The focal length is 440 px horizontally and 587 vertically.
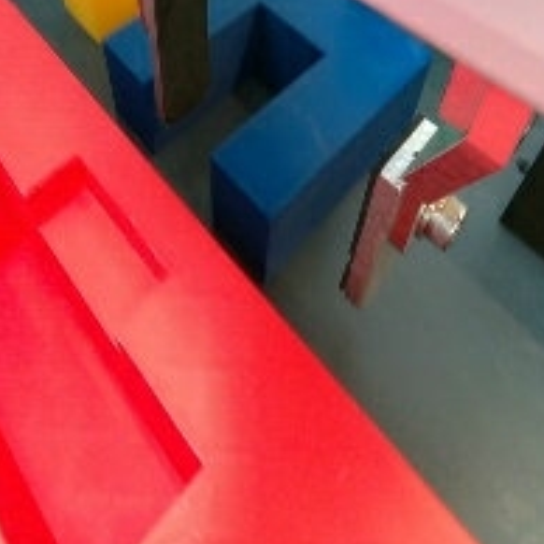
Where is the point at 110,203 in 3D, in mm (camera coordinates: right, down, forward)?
(-44, -14, 116)

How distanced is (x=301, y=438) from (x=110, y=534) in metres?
0.066

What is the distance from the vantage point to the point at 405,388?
0.156 meters

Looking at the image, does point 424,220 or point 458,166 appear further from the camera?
point 424,220

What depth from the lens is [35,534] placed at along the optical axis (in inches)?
3.96

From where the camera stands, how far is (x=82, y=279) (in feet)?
0.370

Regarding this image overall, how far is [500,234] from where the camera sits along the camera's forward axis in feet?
0.621

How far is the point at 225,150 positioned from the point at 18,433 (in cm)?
9.7

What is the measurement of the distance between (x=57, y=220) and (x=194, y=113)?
0.095m

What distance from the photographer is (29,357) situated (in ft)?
0.459

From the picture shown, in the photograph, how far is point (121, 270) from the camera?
0.114m

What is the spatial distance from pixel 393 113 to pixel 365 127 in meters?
0.024

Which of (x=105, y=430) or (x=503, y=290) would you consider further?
(x=503, y=290)

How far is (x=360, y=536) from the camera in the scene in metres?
0.084

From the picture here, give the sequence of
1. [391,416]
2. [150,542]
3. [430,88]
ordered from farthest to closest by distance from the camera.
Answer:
[430,88] > [391,416] > [150,542]

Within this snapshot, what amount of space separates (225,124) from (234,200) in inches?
2.28

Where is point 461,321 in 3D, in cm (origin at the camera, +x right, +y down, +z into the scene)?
(7.0, 1.4, 17.0)

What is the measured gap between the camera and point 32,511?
0.362 ft

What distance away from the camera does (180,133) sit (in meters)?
0.199

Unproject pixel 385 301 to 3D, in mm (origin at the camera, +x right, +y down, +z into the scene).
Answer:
(43, 8, 171)

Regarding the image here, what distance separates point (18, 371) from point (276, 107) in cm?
11.5

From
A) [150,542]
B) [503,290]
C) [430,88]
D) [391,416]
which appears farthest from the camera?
[430,88]

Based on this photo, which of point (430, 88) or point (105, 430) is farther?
point (430, 88)
